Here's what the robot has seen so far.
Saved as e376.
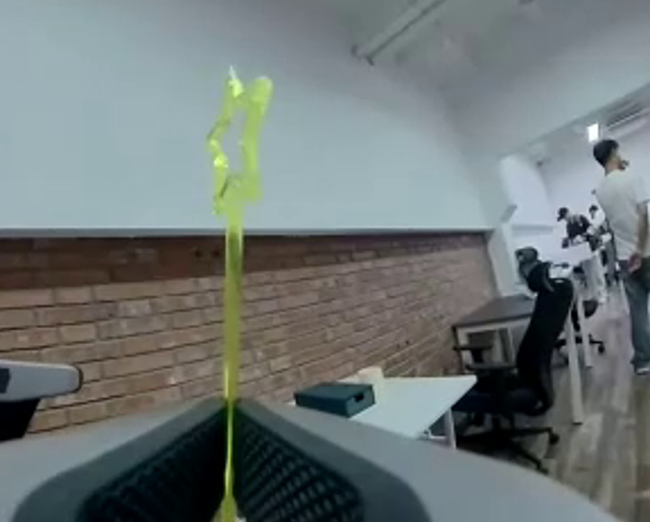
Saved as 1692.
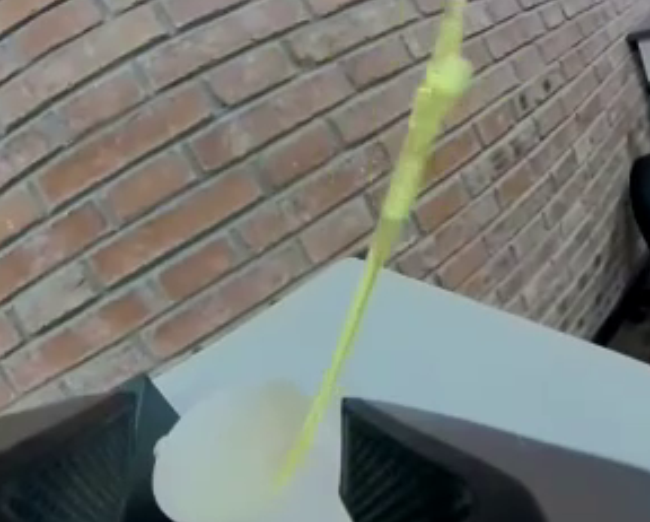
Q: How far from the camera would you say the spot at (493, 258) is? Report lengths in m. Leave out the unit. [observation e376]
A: 3.58
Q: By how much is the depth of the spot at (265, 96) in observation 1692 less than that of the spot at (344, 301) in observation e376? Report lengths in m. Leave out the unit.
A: 1.31
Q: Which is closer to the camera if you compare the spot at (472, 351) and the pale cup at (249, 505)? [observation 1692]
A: pale cup at (249, 505)
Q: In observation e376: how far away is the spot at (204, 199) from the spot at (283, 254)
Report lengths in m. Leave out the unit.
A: 0.49
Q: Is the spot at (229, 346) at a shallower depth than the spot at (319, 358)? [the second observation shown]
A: nope
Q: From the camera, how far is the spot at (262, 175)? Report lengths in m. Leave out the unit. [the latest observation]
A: 0.42
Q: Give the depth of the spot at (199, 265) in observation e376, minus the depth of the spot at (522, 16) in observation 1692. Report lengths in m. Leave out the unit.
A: 0.58
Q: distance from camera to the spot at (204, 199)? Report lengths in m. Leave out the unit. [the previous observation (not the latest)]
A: 1.09
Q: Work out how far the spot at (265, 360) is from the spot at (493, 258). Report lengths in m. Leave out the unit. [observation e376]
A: 3.05
